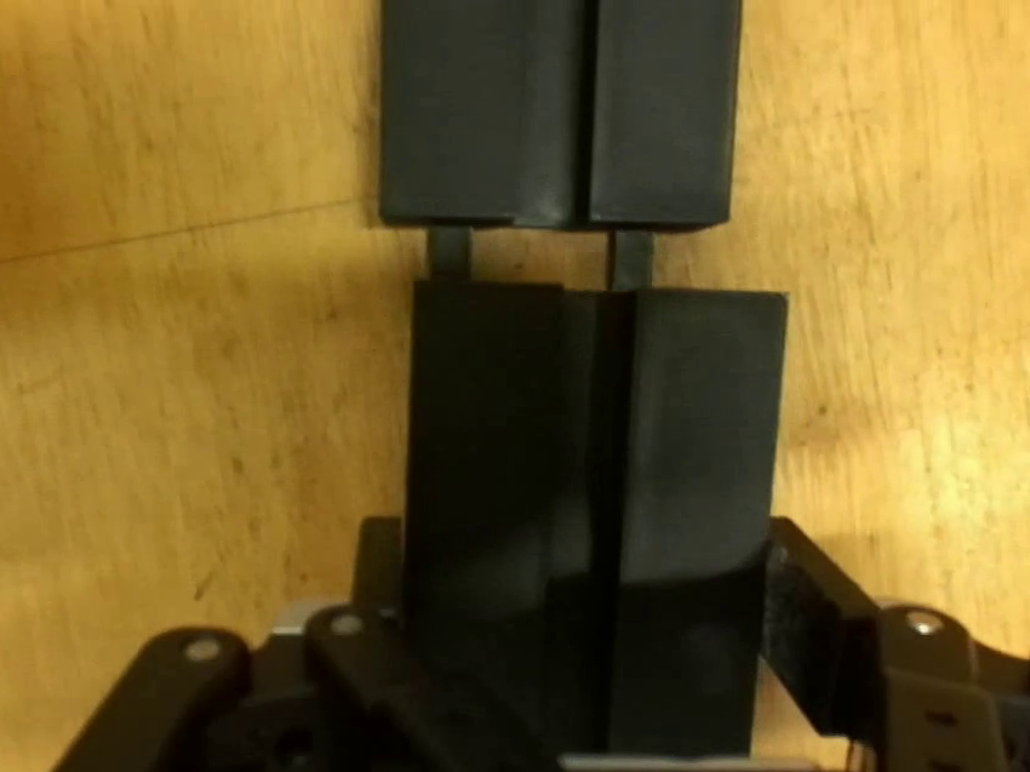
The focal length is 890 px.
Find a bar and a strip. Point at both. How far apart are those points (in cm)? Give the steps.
Bar: pixel (707, 425), depth: about 14.5 cm
Strip: pixel (664, 110), depth: about 15.0 cm
Gap across the image: about 5.4 cm
Depth gap = 15.0 - 14.5 = 0.5 cm
Total distance = sqrt(gap across the image^2 + depth gap^2) = sqrt(5.4^2 + 0.5^2) = 5.4 cm
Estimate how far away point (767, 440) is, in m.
0.145
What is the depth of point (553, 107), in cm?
15.2
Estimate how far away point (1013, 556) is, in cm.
18.2
